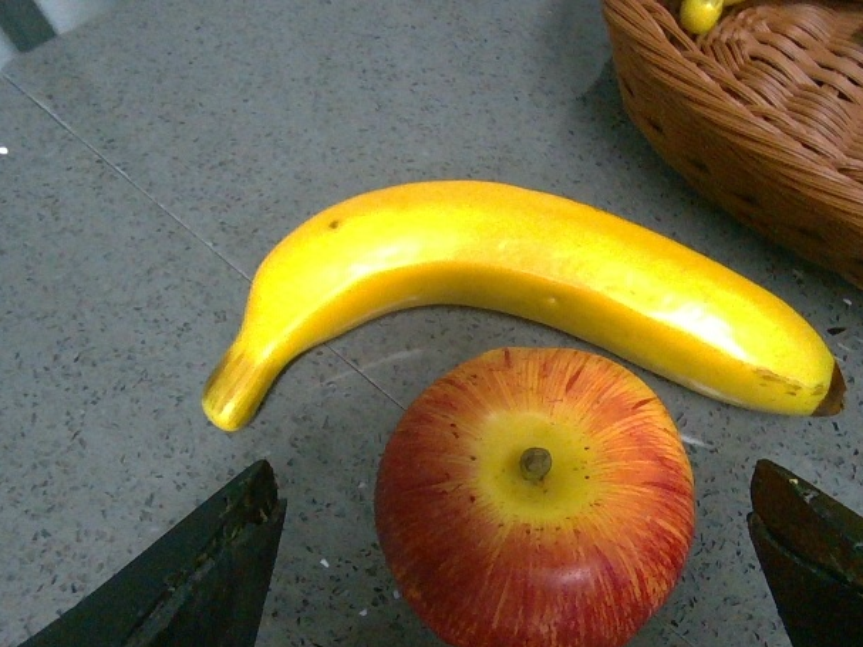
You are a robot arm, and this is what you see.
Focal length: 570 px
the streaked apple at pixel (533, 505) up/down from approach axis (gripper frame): 0.007 m down
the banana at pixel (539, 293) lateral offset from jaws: 0.018 m right
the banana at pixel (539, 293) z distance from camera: 0.176 m
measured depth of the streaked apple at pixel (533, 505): 0.103 m
